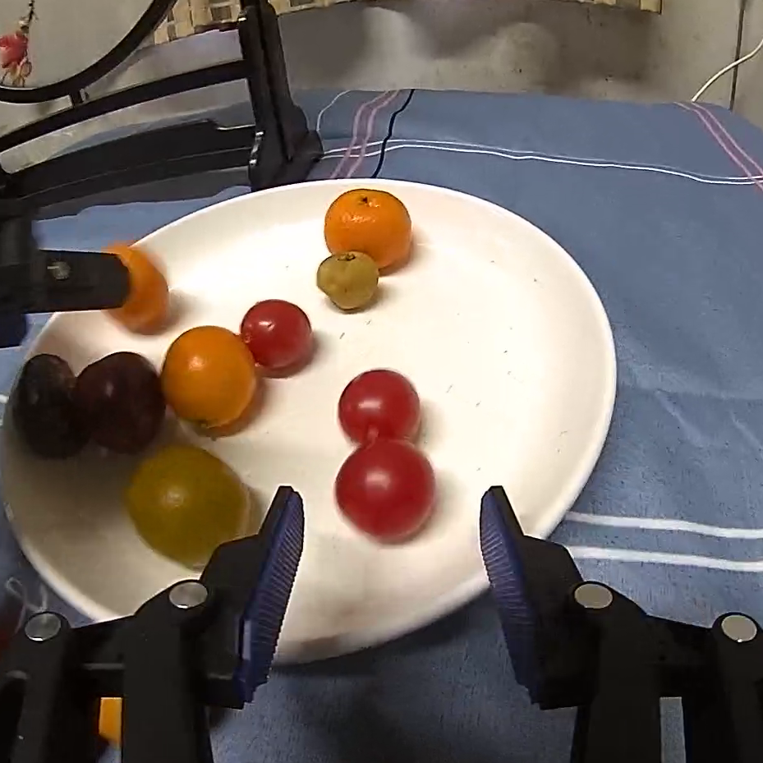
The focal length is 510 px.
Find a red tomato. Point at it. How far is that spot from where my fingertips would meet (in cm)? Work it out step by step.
Where the fingertips would meet: pixel (397, 511), depth ≈ 12.9 cm
Red tomato: pixel (383, 481), depth ≈ 14.5 cm
Forward = object depth - fingertip depth = 14.5 - 12.9 = 1.6 cm
Right of the fingertips ≈ -0.4 cm
Down from the fingertips ≈ -0.4 cm
Total distance = √(forward² + right² + down²) = √(1.6² + (-0.4)² + (-0.4)²) = 1.7 cm
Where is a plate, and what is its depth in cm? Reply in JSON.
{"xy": [493, 322], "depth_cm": 22.4}
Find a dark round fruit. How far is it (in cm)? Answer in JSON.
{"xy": [118, 392], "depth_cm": 16.8}
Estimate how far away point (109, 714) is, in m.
0.095
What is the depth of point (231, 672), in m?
0.063
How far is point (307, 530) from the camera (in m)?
0.164
